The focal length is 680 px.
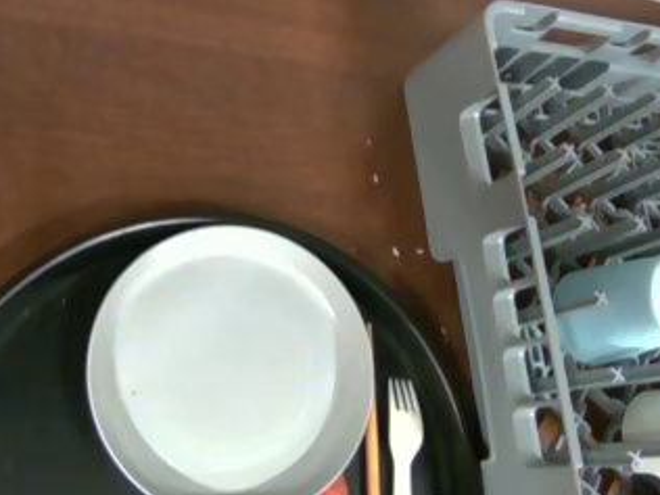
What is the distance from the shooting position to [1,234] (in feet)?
1.331

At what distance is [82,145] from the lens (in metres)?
0.444

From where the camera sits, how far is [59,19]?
18.28 inches

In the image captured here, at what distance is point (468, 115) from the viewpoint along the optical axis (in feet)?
1.645

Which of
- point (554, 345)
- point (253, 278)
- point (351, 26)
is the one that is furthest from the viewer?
point (351, 26)

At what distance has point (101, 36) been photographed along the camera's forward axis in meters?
0.474

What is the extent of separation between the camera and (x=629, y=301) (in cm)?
48.1

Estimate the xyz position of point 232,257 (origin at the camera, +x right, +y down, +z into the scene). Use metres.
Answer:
(-0.066, 0.007, 0.455)

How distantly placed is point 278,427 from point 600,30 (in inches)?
15.39

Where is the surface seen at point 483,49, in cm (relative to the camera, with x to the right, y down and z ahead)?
(10.7, -13.8, 48.6)

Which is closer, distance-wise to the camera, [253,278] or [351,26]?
[253,278]

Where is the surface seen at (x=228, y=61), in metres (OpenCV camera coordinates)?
(-0.077, -0.139, 0.511)

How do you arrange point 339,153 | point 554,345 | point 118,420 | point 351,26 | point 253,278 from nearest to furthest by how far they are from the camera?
point 118,420 → point 554,345 → point 253,278 → point 339,153 → point 351,26

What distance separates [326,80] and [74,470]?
1.113 ft

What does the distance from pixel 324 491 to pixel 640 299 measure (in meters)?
0.251

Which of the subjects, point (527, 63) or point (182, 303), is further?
point (527, 63)

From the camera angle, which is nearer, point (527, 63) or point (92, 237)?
point (92, 237)

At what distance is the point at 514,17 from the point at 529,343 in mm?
237

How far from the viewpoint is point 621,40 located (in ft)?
1.847

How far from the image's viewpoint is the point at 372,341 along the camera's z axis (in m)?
0.483

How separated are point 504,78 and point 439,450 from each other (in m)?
0.300

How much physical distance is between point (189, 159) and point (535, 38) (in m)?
0.280

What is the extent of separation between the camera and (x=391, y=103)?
0.561 m
